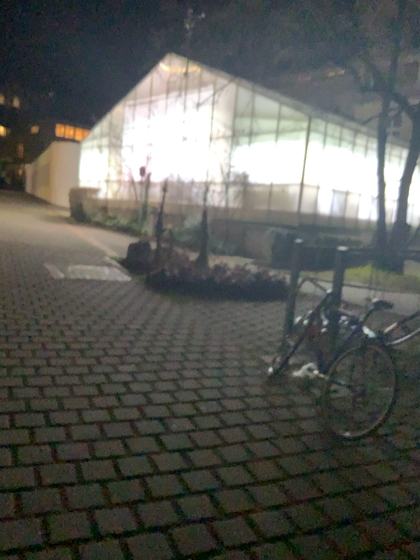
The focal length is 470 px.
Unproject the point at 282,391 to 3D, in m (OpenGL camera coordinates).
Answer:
(0.58, -0.93, -3.75)

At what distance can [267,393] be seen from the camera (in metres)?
3.67

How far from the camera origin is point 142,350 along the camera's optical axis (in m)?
4.36

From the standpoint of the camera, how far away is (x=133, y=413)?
3.08m

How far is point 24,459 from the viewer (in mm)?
2434

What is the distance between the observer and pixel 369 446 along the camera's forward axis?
9.99 ft

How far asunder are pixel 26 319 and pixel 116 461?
2.70 metres

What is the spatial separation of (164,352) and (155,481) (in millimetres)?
2020

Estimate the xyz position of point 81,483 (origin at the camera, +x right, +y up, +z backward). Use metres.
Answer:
(-0.62, -1.02, -2.30)

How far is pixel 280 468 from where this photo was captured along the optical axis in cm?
266

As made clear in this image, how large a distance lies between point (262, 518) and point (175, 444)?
0.72 meters

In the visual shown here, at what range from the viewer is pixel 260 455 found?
2775 mm

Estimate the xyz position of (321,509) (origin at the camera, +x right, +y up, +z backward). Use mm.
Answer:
(559, -1173, -2348)

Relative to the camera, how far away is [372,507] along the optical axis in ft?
7.91

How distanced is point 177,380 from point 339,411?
49.2 inches

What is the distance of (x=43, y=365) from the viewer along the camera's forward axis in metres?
3.69
